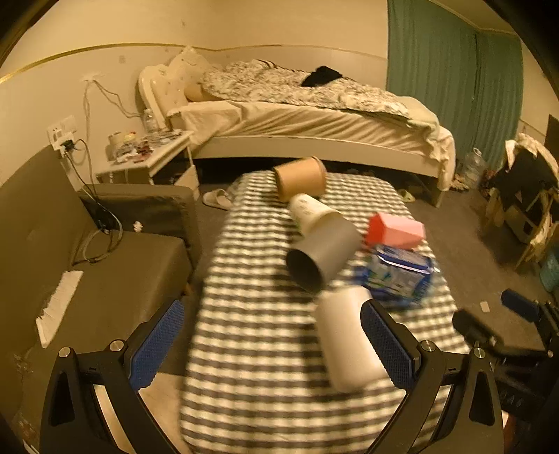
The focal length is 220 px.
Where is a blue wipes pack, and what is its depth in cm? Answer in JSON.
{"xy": [398, 272], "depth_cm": 23.4}
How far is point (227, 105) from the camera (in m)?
1.113
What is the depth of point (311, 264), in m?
0.298
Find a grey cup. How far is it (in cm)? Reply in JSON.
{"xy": [323, 255], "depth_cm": 25.4}
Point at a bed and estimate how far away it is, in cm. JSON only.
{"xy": [297, 115], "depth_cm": 108.0}
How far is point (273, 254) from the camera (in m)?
0.338
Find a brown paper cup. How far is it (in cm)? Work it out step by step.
Pixel: (300, 178)
Endpoints: (276, 184), (326, 175)
Apparent size = √((326 - 276)² + (184 - 175)²) = 51 px
Real size ≈ 9.8 cm
Depth = focal length × real size / apparent size = 220 × 9.8 / 51 = 42.3 cm
